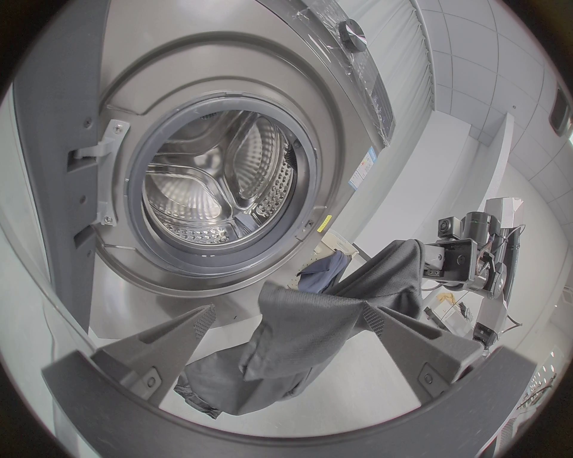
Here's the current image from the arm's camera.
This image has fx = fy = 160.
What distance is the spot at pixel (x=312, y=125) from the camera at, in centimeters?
22.3 centimeters
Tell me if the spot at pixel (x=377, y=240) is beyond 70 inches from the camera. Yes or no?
yes
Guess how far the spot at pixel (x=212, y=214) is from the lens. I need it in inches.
21.0 inches
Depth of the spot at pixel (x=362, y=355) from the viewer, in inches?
25.1 inches
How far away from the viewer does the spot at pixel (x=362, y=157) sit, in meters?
0.326 meters
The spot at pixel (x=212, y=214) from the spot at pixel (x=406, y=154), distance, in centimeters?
248.8 centimeters
